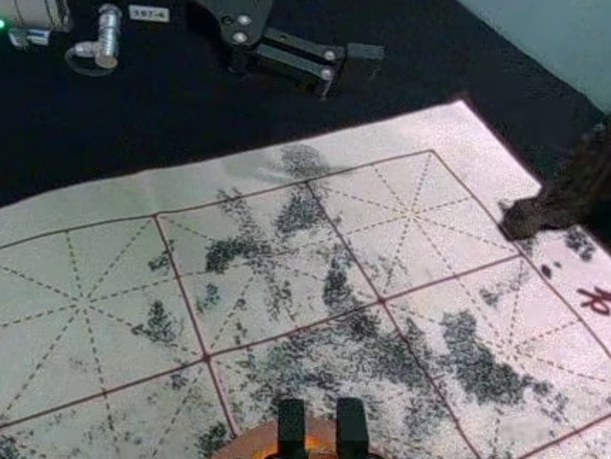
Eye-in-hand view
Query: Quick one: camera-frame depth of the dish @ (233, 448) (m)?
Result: 0.23 m
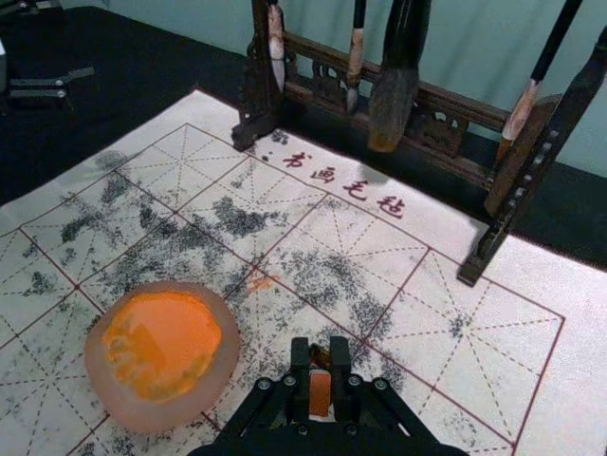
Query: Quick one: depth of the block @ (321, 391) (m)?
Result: 0.14 m
